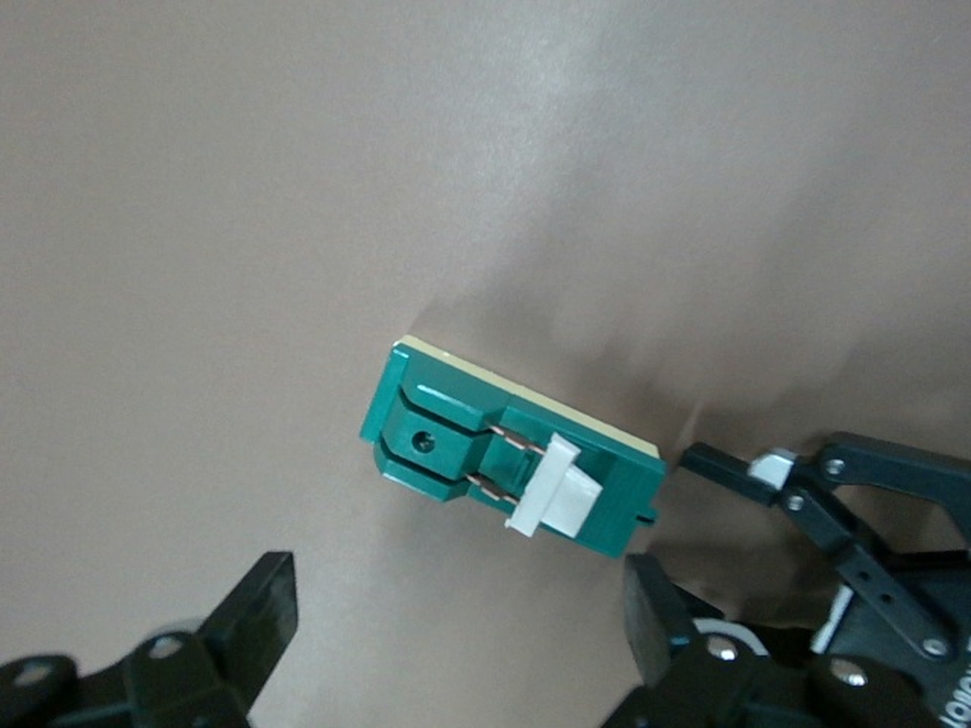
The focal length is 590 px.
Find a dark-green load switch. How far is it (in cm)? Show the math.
Location: (452, 431)
Endpoints: (375, 396), (653, 520)
Size in the image = √((653 − 375)² + (520 − 396)²) = 304 px
Real size ≈ 12.1 cm
Distance = focal length × real size / size in the image = 590 × 12.1 / 304 = 23.5 cm
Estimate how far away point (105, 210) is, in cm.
26.3
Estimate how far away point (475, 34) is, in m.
0.226
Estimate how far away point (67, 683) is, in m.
0.098
